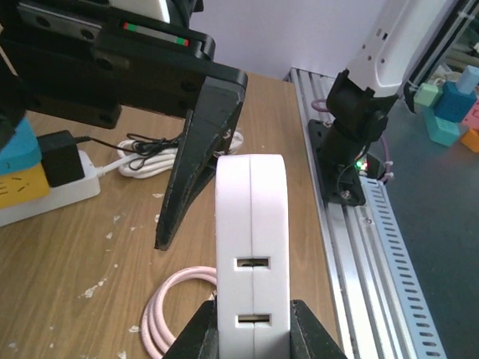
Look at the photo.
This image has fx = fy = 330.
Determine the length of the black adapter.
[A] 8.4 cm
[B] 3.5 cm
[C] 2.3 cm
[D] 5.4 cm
[D] 5.4 cm

